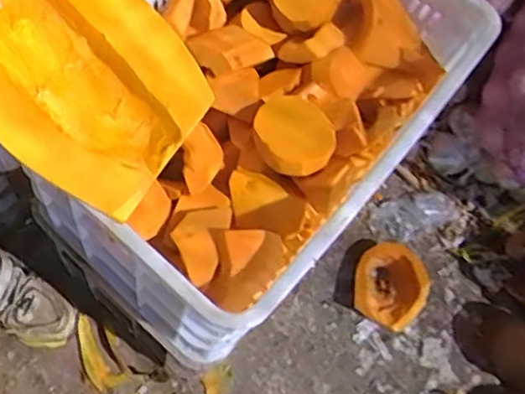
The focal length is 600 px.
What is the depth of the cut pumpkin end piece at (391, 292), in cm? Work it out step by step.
Edge pixels: (391, 241), (391, 332)
Real size: about 16.0 cm
Apparent size = 332 - 241 = 91 px
Depth = focal length * real size / apparent size = 600 * 16.0 / 91 = 105.5 cm
